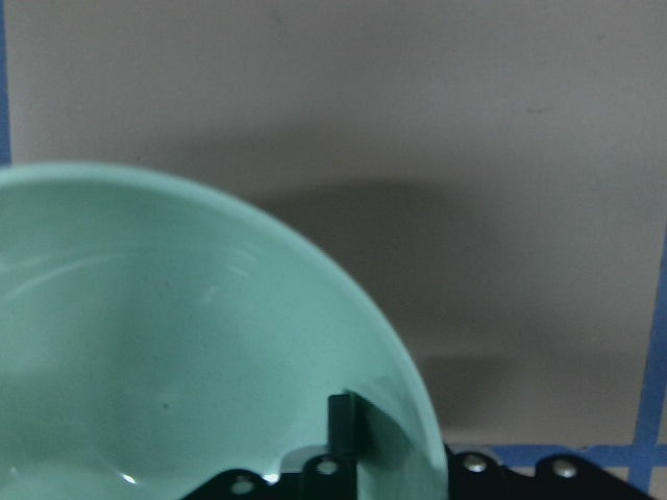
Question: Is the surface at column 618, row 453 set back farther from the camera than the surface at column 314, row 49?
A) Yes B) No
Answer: A

